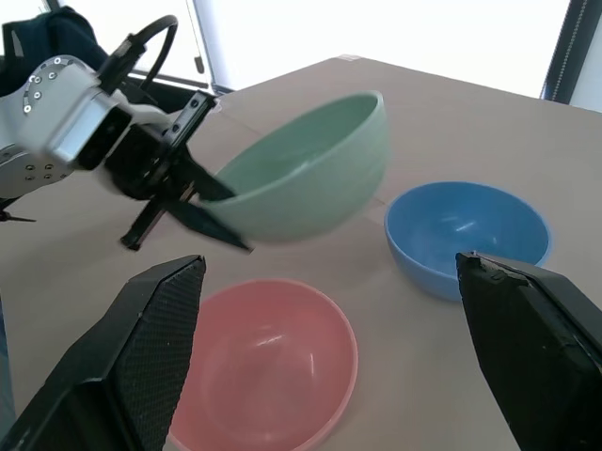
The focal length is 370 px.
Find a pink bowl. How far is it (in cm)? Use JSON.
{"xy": [270, 381], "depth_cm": 28.0}
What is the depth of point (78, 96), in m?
0.195
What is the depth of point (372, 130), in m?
0.207
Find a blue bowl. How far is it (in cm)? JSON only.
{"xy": [442, 220], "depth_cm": 36.5}
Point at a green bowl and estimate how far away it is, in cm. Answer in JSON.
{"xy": [299, 182], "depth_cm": 19.6}
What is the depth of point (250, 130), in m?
0.628
